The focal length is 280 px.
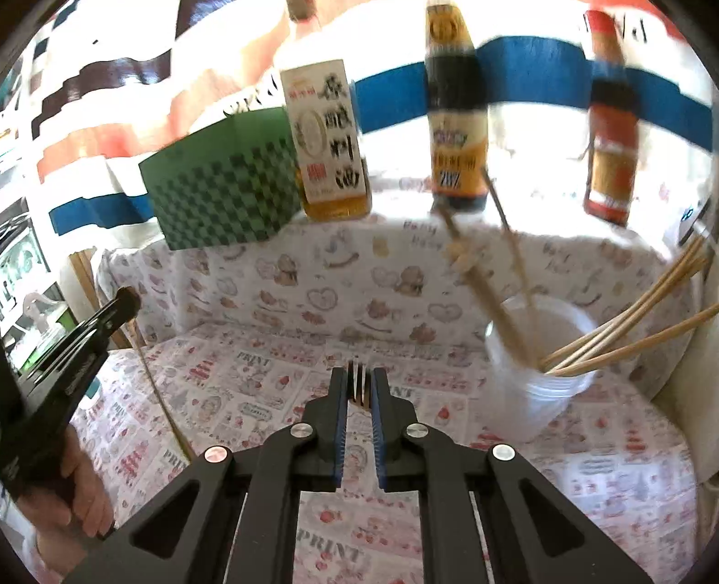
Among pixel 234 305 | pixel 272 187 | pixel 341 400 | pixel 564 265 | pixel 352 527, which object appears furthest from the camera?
pixel 234 305

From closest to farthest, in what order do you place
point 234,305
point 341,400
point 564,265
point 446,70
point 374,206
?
point 341,400 → point 446,70 → point 564,265 → point 374,206 → point 234,305

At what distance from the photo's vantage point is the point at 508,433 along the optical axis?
194 millimetres

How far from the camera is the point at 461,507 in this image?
45 millimetres

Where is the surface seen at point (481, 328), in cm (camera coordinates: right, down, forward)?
(13.2, 3.9, 27.9)

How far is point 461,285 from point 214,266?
29.2 centimetres

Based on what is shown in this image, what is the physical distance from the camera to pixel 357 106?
224mm

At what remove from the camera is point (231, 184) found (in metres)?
0.230

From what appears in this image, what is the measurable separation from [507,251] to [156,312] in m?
0.592

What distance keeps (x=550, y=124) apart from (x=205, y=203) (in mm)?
325

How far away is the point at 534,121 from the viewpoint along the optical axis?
0.516ft

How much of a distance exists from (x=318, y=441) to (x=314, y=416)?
0.013 meters

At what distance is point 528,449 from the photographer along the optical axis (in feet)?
0.608

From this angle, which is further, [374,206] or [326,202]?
[374,206]

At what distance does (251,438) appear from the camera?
9.20 inches

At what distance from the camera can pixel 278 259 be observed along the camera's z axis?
29.1cm

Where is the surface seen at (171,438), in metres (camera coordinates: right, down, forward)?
(-0.212, 0.162, 0.229)

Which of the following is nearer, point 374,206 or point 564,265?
point 564,265

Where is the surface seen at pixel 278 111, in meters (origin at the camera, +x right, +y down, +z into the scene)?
(-0.085, -0.191, 0.242)

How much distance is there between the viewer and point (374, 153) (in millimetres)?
278

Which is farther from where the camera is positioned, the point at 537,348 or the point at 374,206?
the point at 374,206

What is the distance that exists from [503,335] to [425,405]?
0.156 metres

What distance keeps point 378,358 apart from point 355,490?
0.501 feet
